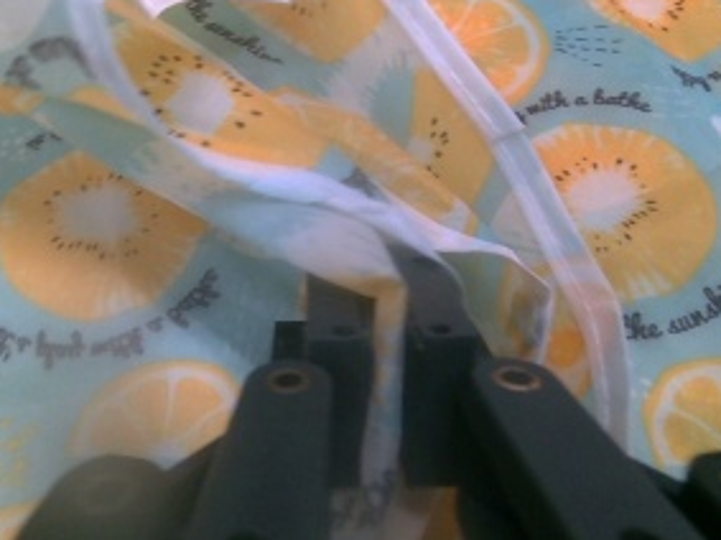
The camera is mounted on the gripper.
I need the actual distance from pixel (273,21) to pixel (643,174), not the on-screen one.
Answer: about 9.6 centimeters
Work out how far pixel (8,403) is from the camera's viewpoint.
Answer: about 9.7 centimeters
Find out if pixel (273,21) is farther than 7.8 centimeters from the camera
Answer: yep
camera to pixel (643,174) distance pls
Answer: about 13.8 centimeters
